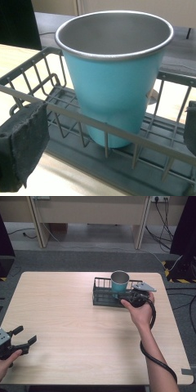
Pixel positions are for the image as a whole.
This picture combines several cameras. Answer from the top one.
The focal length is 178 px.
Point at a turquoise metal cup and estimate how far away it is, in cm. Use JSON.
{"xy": [114, 77], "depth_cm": 11.3}
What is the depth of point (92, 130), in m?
0.176
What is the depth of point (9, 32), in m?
1.255
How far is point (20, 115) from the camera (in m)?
0.080
